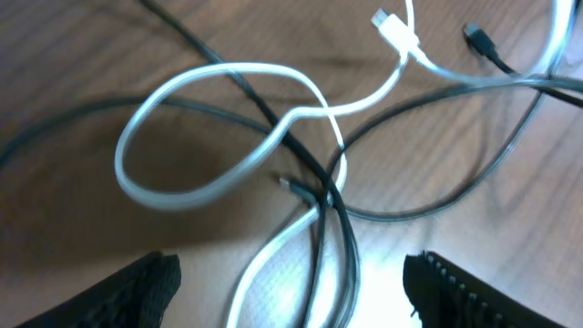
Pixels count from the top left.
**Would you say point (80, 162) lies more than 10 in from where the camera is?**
Nope

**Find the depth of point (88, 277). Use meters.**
0.161 m

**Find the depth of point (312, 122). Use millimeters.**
195 mm

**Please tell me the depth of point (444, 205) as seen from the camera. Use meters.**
0.207 m

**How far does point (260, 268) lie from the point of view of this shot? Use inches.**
7.0 in

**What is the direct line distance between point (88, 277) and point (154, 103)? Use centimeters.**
10.4 cm

